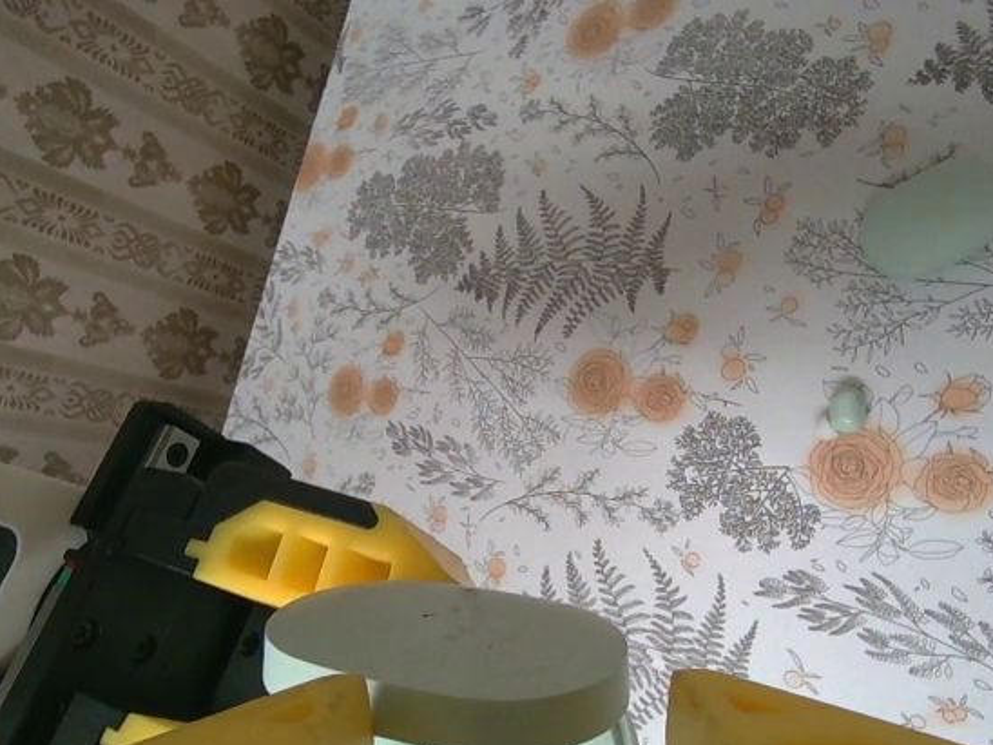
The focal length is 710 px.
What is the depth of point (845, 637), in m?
0.324
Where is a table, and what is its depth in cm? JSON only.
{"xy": [470, 309], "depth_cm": 48.7}
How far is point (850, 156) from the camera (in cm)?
35.7
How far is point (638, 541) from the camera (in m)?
0.390
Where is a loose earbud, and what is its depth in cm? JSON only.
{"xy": [848, 406], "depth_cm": 32.6}
